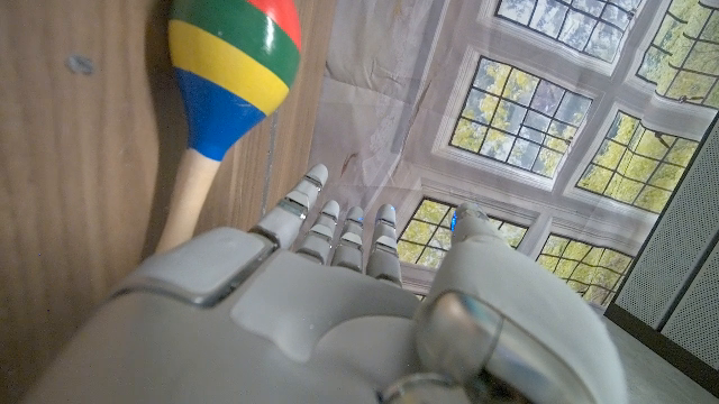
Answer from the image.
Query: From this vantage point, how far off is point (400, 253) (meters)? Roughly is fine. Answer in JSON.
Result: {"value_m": 0.61}
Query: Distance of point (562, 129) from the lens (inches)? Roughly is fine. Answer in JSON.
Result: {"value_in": 21}
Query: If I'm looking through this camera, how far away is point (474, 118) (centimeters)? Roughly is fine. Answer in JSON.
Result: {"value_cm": 52}
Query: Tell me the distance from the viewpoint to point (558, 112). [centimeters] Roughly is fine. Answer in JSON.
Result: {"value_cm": 53}
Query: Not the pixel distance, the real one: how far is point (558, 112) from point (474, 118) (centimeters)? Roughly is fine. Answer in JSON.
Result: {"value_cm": 18}
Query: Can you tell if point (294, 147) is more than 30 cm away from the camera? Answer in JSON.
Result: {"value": true}
